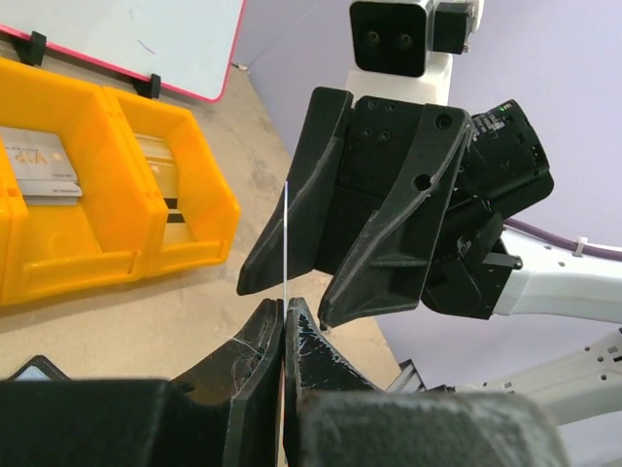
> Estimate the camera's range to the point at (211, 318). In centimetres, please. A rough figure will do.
46
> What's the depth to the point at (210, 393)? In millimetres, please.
68
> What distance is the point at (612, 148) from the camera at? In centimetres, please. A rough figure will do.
62
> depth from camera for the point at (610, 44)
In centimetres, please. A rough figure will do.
62
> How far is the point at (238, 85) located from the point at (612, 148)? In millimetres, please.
666
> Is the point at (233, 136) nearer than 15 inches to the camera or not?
no
